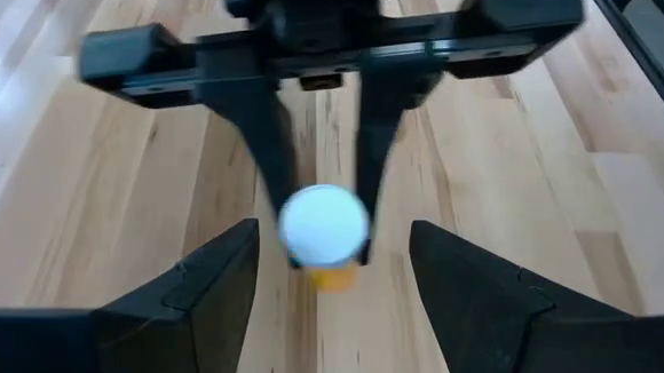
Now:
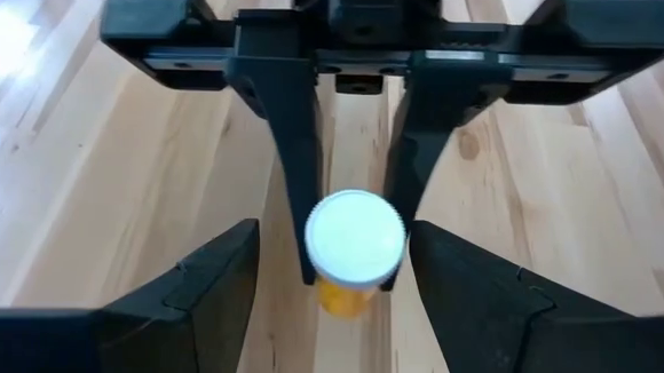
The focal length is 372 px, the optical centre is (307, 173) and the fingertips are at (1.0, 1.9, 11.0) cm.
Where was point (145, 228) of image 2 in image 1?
[71, 239]
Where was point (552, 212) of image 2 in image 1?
[478, 185]
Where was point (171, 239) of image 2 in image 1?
[97, 247]
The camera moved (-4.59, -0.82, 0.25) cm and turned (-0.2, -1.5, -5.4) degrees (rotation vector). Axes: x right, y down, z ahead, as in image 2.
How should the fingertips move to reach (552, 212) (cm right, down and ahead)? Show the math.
Match in image 1: (478, 185)
Lens distortion: small
Without the rotation = (478, 185) rotated by (0.2, 1.5, 5.4) degrees = (488, 201)
Parallax in x = 488 - 552 = -64 px
Pixels from centre = 488 - 307 = 181 px
Depth = (focal length · move right - pixels from centre · move ahead) / parallax = (372 · (-4.59) - 181 · 0.25) / (-64) = (-1707.48 - 45.25) / (-64) = -1752.73 / (-64) = 27.4 cm
Right of the camera ≈ 18.2 cm
Down from the camera ≈ 2.9 cm
From the fingertips = (right, down, depth) - fingertips = (18.2, 2.9, 27.4) - (1.0, 1.9, 11.0) = (17.2, 1.0, 16.4) cm
Between the fingers? no
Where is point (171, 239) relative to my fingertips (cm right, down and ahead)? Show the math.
Match in image 1: (97, 247)
Lens distortion: small
Without the rotation = (97, 247) rotated by (0.2, 1.5, 5.4) degrees = (104, 225)
Parallax in x = 104 - 171 = -67 px
Pixels from centre = 104 - 307 = -203 px
Depth = (focal length · move right - pixels from centre · move ahead) / parallax = (372 · (-4.59) - (-203) · 0.25) / (-67) = (-1707.48 - (-50.75)) / (-67) = -1656.73 / (-67) = 24.7 cm
Right of the camera = (x - centre x) · depth / focal length = (171 - 307) · 24.7 / 372 = -9.0 cm
Down from the camera = (y - centre y) · depth / focal length = (239 - 173) · 24.7 / 372 = 4.4 cm
From the fingertips = (right, down, depth) - fingertips = (-9.0, 4.4, 24.7) - (1.0, 1.9, 11.0) = (-10.0, 2.5, 13.7) cm
Between the fingers? no
